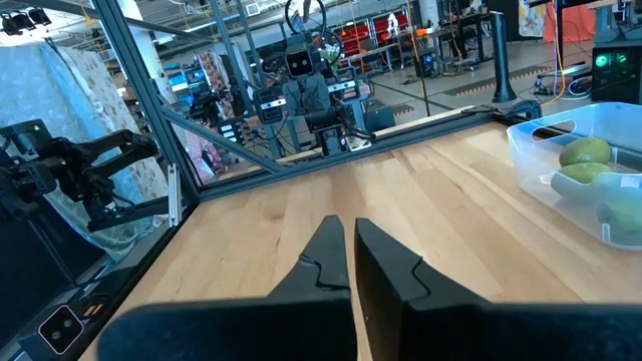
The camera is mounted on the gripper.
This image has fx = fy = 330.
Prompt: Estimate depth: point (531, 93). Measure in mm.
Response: 3316mm

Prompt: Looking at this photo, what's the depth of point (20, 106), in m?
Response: 2.396m

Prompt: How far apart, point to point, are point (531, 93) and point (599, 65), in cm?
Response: 61.8cm

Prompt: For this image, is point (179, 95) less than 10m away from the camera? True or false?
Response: true

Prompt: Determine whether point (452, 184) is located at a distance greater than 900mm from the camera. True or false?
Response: false

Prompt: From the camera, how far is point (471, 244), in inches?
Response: 14.7in

